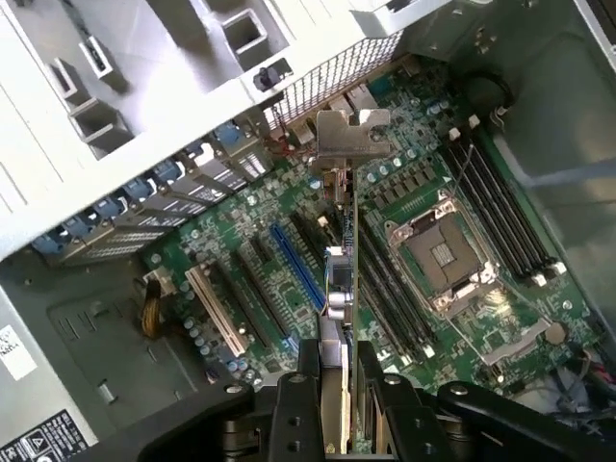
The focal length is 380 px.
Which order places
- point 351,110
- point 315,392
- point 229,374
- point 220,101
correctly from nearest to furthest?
point 315,392 < point 220,101 < point 351,110 < point 229,374

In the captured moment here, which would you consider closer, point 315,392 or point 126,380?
point 315,392

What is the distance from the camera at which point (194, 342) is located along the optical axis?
0.34 m

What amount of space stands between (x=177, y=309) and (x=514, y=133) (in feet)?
1.07

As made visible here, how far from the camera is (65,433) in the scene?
0.19m

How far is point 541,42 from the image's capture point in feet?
0.76

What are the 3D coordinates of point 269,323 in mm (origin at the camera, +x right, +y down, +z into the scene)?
(-33, 79, 337)

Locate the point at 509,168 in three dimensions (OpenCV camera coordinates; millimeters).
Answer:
(181, -60, 336)

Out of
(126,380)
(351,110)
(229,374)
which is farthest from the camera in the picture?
(229,374)

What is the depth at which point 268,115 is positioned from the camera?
0.800ft

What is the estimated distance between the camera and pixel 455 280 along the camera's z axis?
13.20 inches

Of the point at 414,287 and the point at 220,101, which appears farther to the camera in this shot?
the point at 414,287

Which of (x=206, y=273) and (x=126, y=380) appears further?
(x=206, y=273)

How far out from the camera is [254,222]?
338 mm

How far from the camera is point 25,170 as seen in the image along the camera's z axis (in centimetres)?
35.3

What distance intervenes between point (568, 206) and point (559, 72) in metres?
0.11

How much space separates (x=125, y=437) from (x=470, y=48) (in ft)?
1.03

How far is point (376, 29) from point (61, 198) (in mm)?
181

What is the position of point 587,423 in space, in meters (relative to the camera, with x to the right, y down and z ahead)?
(0.249, 0.166, 0.332)

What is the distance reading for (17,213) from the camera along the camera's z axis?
18.5 centimetres

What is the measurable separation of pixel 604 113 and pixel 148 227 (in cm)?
30.3

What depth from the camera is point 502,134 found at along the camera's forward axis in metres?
0.33
